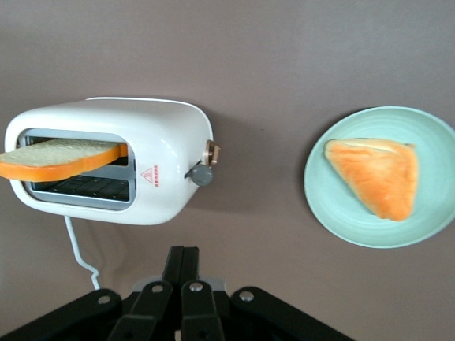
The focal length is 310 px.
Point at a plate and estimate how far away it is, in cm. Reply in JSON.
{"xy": [333, 202], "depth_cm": 43.3}
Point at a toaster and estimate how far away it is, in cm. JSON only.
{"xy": [143, 187], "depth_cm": 32.3}
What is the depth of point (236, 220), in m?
0.482
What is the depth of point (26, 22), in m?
0.483
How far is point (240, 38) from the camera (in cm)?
41.7
